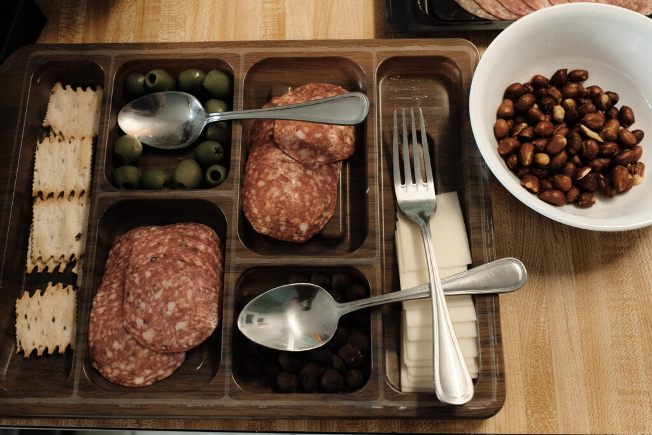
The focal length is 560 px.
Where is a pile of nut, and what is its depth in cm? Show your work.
Location: (568, 139)
Edge pixels: (501, 103), (642, 180)
Size in pixels = √((642 - 501)² + (180 - 103)²) = 161 px
Real size ≈ 10.6 cm
Distance = focal length × real size / size in pixels = 560 × 10.6 / 161 = 36.9 cm
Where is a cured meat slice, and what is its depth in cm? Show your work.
Location: (115, 335)
Edge pixels: (113, 246), (134, 386)
Size in pixels = √((134 - 113)² + (386 - 246)²) = 142 px
Real size ≈ 9.4 cm
Distance = focal length × real size / size in pixels = 560 × 9.4 / 142 = 37.1 cm
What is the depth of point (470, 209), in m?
0.380
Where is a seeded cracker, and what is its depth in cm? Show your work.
Location: (57, 231)
Edge pixels: (28, 271), (74, 198)
Size in pixels = √((74 - 28)² + (271 - 198)²) = 86 px
Real size ≈ 6.2 cm
Distance = focal length × real size / size in pixels = 560 × 6.2 / 86 = 40.4 cm
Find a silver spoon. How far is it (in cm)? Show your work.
Location: (322, 313)
Edge pixels: (238, 326), (525, 271)
Size in pixels = √((525 - 238)² + (326 - 271)²) = 292 px
Real size ≈ 19.2 cm
Distance = focal length × real size / size in pixels = 560 × 19.2 / 292 = 36.8 cm
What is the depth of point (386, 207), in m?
0.401
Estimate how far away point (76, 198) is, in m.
0.406
